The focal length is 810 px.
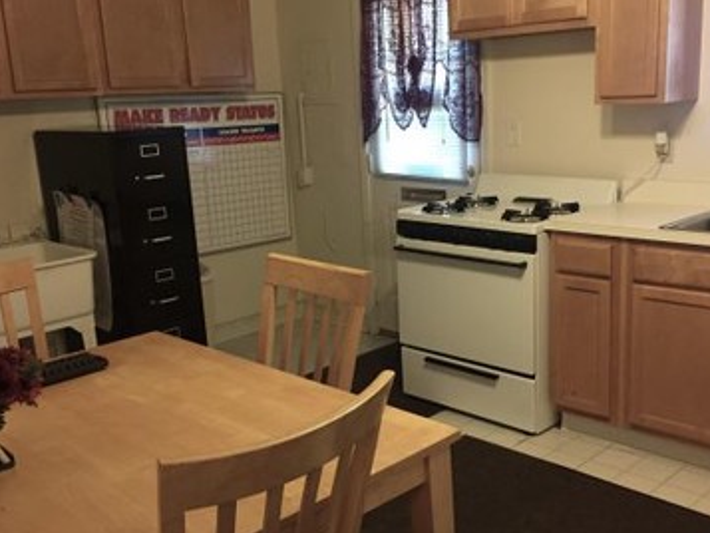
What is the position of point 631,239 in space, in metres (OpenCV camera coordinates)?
(0.98, -0.10, 2.86)

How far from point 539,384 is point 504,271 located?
18.7 inches

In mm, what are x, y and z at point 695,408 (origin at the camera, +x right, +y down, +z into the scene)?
(1200, 501, 2803)

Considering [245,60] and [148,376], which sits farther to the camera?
[245,60]

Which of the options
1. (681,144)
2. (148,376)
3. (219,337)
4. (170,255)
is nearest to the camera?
(148,376)

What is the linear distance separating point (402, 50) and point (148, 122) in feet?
4.65

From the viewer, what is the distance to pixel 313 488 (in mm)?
1113

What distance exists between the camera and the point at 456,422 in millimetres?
3437

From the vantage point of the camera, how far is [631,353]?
2.96 metres

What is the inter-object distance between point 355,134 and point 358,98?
20 centimetres

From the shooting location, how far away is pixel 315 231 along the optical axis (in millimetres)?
5113

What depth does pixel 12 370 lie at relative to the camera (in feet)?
4.74

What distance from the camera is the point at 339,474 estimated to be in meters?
1.15

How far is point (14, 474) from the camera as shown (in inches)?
57.9

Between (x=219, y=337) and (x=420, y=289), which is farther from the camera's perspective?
(x=219, y=337)

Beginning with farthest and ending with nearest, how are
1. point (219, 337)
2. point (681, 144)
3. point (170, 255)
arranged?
point (219, 337), point (170, 255), point (681, 144)

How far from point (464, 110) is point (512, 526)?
2161 mm

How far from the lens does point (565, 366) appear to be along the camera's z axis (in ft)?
10.4

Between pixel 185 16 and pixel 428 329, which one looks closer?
pixel 428 329

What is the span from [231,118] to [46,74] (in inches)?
46.8

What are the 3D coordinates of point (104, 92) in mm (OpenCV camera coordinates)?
(-1221, -847, 4061)

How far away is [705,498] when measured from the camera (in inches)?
105

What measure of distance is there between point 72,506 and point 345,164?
363 centimetres
